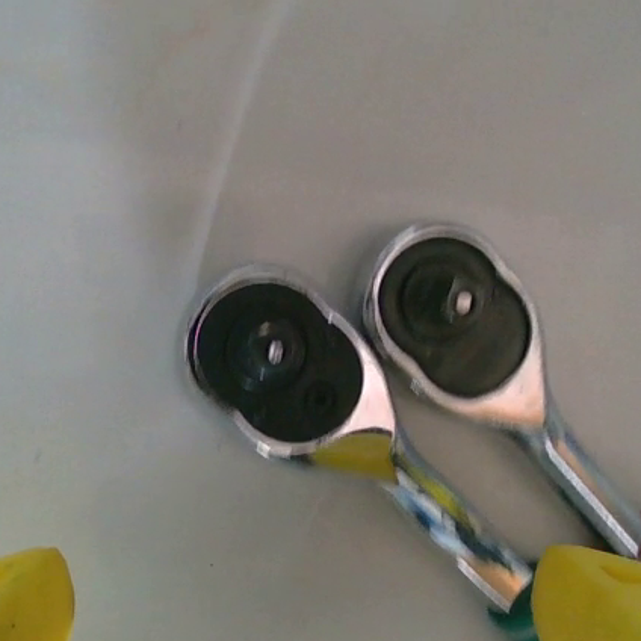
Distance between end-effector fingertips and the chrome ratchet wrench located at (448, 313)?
1.9 inches
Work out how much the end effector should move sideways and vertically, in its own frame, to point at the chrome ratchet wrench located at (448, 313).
right by 0.9 inches / up by 1.5 inches
